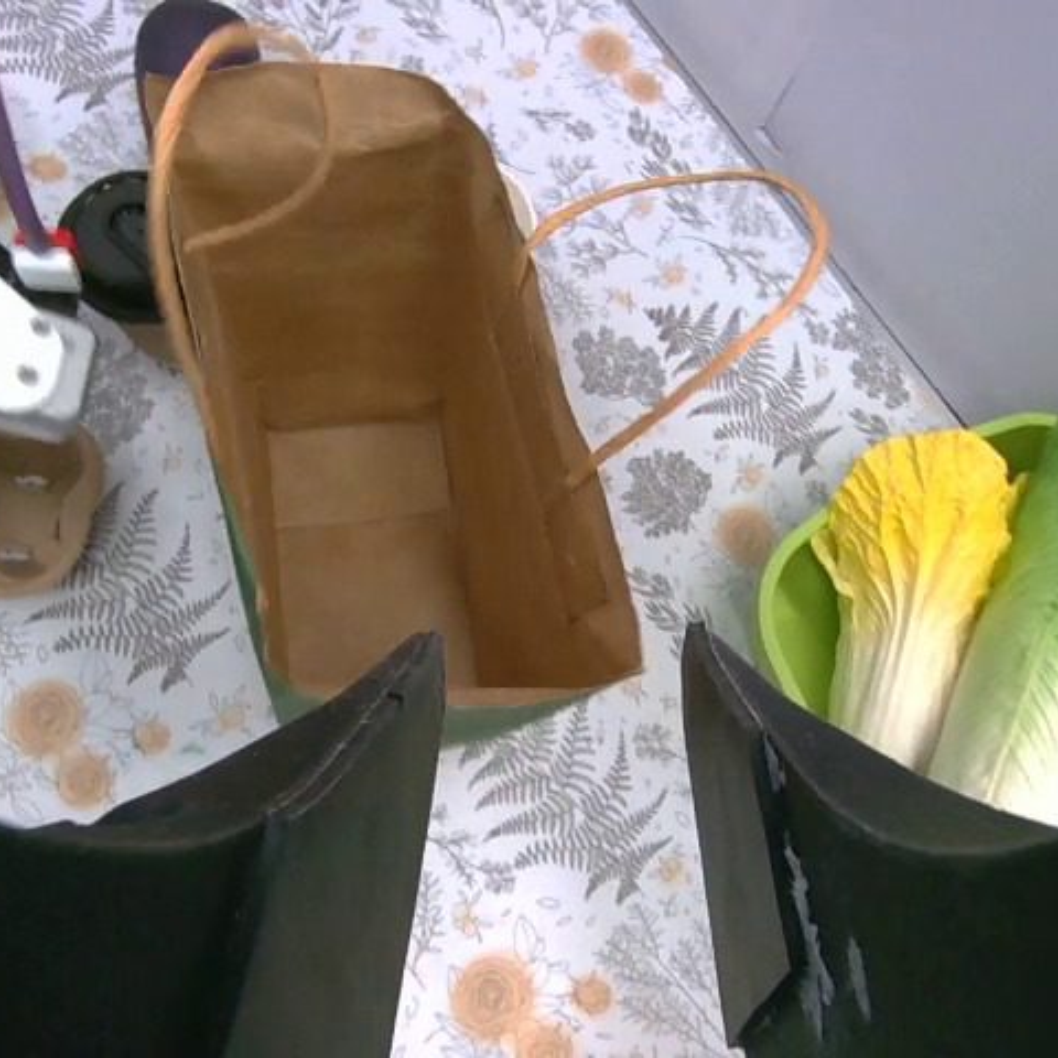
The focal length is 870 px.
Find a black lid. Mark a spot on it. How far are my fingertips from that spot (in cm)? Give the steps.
Where the fingertips would meet: at (563, 650), depth ≈ 14.9 cm
Black lid: at (102, 219), depth ≈ 44.3 cm
Ahead = object depth − fingertip depth = 44.3 − 14.9 = 29.4 cm
Right of the fingertips ≈ -24.1 cm
Down from the fingertips ≈ -18.4 cm
Total distance = √(ahead² + right² + down²) = √(29.4² + (-24.1)² + (-18.4)²) = 42.2 cm
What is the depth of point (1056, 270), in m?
0.511
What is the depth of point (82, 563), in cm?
49.7
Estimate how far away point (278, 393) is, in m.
0.472
